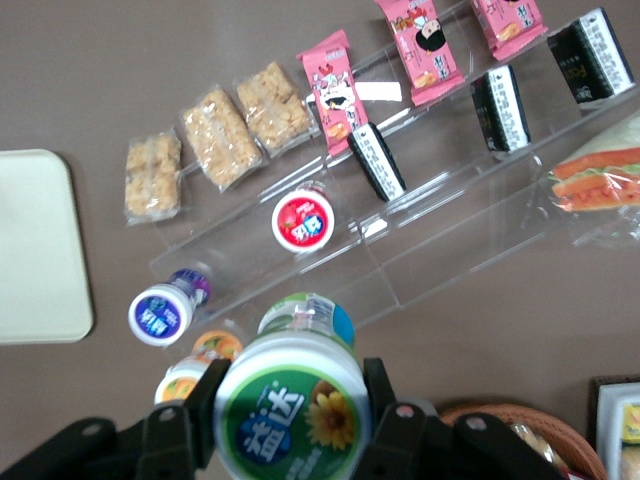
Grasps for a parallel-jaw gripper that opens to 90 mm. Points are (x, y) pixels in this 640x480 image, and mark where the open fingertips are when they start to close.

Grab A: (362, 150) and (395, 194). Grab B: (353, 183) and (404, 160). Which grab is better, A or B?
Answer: B

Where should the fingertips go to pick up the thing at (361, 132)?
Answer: [[352, 177], [398, 150]]

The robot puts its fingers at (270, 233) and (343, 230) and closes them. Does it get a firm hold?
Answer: Yes

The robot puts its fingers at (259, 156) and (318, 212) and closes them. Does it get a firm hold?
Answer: No

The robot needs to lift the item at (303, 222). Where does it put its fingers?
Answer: [[275, 193], [338, 242]]

